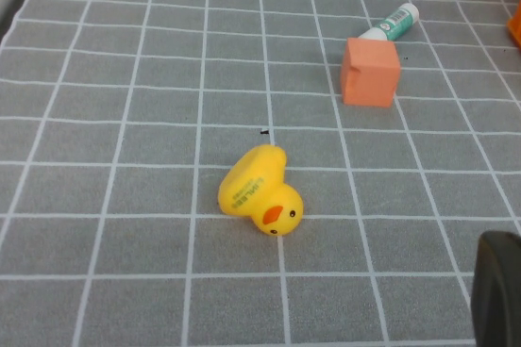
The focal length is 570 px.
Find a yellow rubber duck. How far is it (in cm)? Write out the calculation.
Location: (260, 190)
Opposite edges: (230, 170), (303, 205)
Size in pixels = √((303 − 230)² + (205 − 170)²) = 81 px
True size ≈ 4.7 cm
Depth = focal length × true size / size in pixels = 570 × 4.7 / 81 = 33.1 cm
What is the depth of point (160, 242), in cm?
31.8
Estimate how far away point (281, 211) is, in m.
0.322
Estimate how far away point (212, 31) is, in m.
0.489
